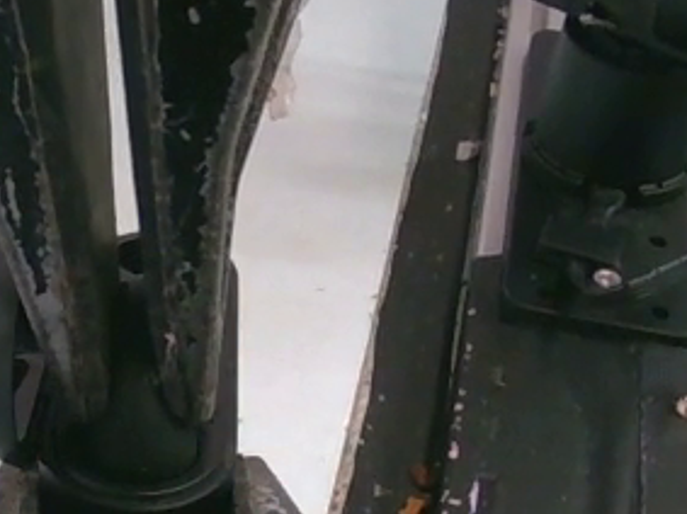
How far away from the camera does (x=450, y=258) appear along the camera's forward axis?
43.9 cm

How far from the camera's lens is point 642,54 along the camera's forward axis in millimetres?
401

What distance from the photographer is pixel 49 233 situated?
9.6 cm

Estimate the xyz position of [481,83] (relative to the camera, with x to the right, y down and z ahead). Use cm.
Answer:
(6.4, -8.3, 53.4)

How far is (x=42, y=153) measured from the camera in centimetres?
9.0

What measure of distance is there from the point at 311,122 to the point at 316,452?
18.9 centimetres

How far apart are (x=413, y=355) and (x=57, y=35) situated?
32.0 cm

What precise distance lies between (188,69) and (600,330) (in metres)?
0.33

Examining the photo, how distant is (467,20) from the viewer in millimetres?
576

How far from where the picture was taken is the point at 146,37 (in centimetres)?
8.4

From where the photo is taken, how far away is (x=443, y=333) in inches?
15.97

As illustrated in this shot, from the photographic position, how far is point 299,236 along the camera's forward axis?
1.404 feet

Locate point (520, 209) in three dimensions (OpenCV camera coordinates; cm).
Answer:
(6.7, -1.8, 43.3)

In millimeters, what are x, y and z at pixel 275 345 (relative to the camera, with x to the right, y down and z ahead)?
(-26, 32, 382)

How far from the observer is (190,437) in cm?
12.0

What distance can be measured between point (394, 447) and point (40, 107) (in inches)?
11.32

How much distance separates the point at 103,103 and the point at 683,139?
0.36 meters
